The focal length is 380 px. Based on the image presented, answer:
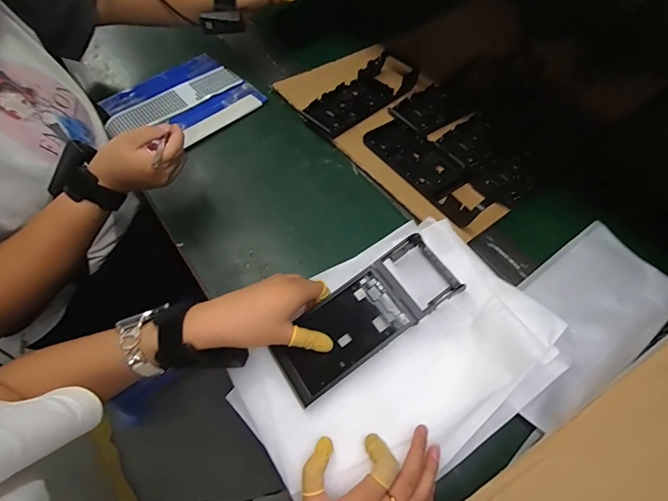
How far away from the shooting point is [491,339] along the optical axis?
380mm

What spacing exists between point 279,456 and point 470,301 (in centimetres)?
24.6

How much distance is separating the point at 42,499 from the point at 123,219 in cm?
49.0

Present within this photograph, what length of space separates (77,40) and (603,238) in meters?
0.84

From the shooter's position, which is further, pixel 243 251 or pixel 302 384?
pixel 243 251

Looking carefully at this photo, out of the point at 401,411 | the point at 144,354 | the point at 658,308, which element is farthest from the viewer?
the point at 658,308

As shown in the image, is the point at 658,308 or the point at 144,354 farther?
the point at 658,308

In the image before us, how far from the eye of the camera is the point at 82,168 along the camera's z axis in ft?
1.50

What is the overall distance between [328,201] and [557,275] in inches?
12.07

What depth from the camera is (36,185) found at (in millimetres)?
488

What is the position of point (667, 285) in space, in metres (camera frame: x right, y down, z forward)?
(0.392, 0.041, 0.427)

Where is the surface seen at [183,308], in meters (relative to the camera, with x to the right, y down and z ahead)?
(-0.136, 0.053, 0.356)

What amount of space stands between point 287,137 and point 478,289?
0.37 meters

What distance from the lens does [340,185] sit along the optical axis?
54.5 cm

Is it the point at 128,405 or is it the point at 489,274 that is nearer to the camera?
the point at 489,274

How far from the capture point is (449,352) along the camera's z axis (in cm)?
38.6

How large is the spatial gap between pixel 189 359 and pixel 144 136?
0.905 feet

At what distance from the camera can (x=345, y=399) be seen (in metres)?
0.38

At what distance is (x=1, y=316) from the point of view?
0.44m

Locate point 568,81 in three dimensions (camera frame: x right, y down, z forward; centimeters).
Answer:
(39.1, -28.2, 60.1)

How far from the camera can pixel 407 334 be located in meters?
0.40

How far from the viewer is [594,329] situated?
1.314 ft

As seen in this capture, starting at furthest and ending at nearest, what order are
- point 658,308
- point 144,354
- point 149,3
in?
point 149,3
point 658,308
point 144,354
